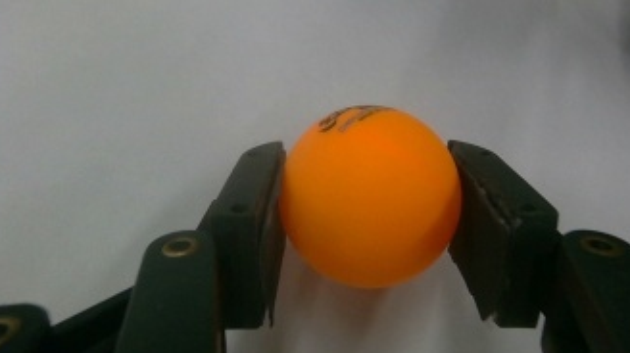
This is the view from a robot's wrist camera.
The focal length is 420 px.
Estimate the distance between the camera and the orange ball located at x=371, y=181. Give it in cm.
Approx. 7.6cm.
How far should the jaws open to grab the orange ball located at x=371, y=181 (cm)?
Approx. 3.6cm.
